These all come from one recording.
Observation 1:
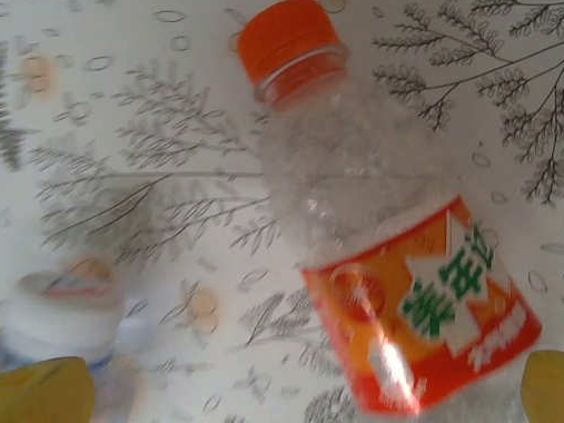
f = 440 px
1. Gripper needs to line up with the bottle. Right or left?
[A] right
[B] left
[A]
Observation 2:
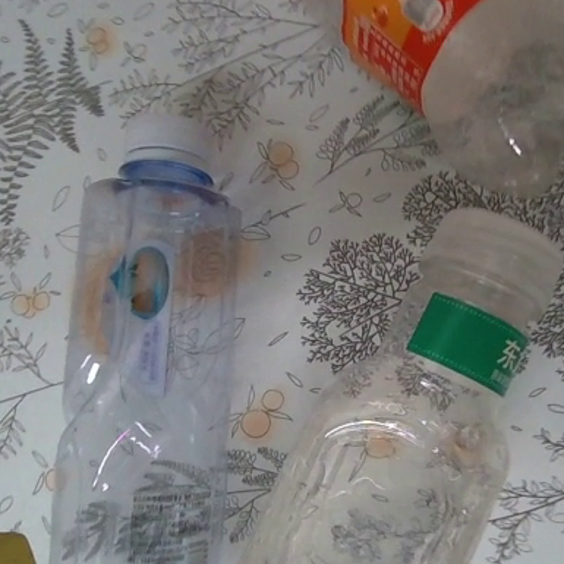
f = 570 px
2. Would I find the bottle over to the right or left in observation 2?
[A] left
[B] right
[A]
